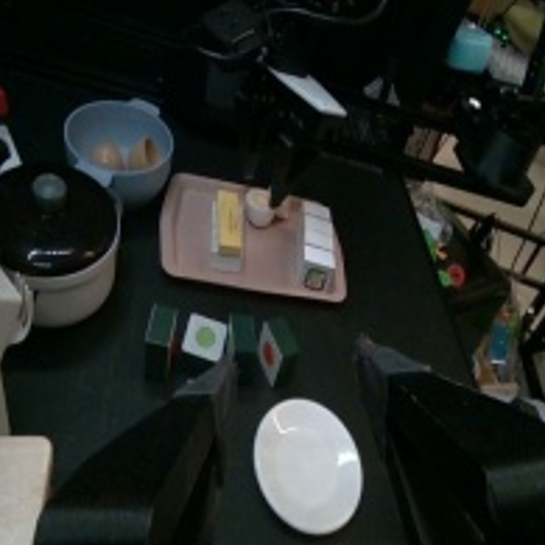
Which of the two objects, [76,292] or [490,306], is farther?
[490,306]

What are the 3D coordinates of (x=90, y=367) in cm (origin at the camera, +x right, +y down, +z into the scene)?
(-15.9, 6.3, 38.6)

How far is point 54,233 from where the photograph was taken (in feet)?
1.21

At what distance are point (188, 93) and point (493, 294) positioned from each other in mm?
755

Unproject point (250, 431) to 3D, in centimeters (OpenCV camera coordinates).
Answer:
(-2.0, 10.8, 39.1)

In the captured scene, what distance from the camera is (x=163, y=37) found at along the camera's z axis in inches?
30.13

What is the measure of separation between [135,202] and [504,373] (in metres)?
1.45

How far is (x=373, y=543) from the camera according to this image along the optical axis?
36.1cm

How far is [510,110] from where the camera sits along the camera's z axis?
2.505 feet

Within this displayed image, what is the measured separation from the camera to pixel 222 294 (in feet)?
1.56

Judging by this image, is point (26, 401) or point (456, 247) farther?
point (456, 247)

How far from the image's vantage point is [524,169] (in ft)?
2.52

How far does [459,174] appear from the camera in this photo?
0.79 m

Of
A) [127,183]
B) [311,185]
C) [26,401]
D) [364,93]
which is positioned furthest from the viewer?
[364,93]

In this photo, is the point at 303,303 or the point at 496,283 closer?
the point at 303,303

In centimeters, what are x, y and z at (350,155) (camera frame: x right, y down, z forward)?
(12.7, -14.2, 71.4)

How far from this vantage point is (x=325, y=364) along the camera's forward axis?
1.504ft

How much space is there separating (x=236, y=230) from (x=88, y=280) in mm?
167

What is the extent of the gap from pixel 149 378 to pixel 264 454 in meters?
0.11

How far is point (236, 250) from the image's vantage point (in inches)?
18.95

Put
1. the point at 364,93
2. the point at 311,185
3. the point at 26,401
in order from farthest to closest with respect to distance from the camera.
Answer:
the point at 364,93
the point at 311,185
the point at 26,401

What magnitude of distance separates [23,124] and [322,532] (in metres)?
0.50

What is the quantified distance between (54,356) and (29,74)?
368mm
